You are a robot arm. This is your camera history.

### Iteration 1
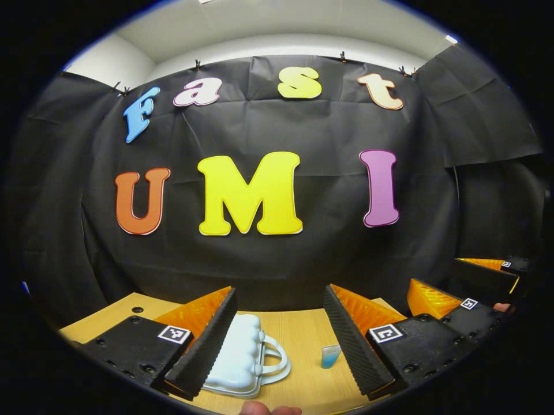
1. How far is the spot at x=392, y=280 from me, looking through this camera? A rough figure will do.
About 495mm.
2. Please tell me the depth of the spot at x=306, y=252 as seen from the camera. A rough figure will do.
About 487mm.

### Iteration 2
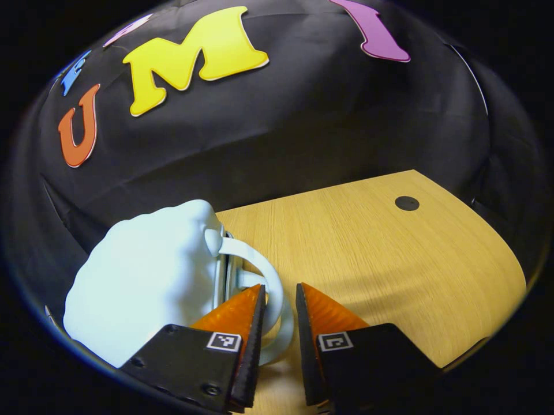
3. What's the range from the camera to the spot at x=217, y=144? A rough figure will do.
About 344mm.
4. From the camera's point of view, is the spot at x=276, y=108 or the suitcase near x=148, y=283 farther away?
The spot at x=276, y=108.
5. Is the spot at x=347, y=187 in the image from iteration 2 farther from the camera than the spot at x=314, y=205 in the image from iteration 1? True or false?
False.
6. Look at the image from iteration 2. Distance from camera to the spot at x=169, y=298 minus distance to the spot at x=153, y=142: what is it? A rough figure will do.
About -223mm.
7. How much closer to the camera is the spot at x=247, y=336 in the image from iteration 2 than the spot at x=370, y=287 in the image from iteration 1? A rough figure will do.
428mm.
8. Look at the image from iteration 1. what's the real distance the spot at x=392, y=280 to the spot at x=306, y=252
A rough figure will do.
About 350mm.
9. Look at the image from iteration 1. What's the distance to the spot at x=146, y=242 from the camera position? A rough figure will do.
About 499mm.
